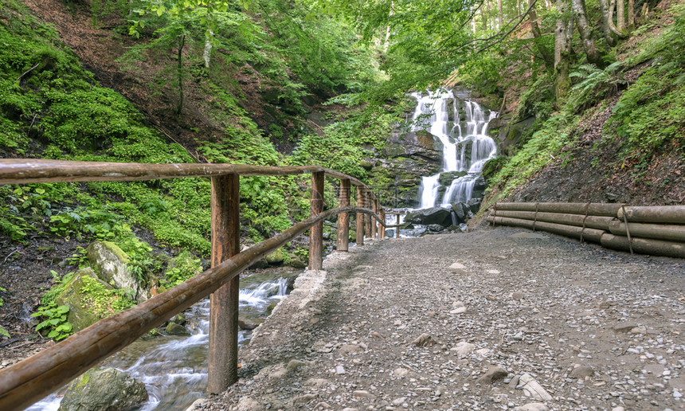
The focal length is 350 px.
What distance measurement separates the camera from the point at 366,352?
2.10 meters

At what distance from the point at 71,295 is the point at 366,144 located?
623 inches

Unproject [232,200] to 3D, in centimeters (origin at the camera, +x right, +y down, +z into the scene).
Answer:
(-59, -3, 188)

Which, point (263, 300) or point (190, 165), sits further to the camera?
point (263, 300)

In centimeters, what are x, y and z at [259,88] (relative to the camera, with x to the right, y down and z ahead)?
(-372, -521, 1561)

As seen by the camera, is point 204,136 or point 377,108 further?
point 204,136

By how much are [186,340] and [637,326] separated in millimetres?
4098

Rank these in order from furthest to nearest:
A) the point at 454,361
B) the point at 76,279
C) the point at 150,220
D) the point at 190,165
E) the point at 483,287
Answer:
the point at 150,220
the point at 76,279
the point at 483,287
the point at 454,361
the point at 190,165

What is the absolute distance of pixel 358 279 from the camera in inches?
147

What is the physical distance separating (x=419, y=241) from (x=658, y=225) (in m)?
3.72

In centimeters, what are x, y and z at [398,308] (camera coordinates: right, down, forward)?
(45, 82, 278)

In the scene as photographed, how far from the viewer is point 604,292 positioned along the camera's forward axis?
9.22ft

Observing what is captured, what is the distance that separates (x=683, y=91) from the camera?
17.4ft

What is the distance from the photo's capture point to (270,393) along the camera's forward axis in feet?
5.62

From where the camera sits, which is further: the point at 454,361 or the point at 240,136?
the point at 240,136

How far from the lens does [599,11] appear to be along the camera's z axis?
12484 millimetres

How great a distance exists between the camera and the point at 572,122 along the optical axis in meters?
8.47

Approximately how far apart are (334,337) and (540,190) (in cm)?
698

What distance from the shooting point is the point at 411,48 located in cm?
776

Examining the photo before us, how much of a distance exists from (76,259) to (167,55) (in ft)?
24.4

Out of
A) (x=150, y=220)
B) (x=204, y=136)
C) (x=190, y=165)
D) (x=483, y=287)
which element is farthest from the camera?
(x=204, y=136)

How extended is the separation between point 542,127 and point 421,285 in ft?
31.0

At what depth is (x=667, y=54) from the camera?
625cm
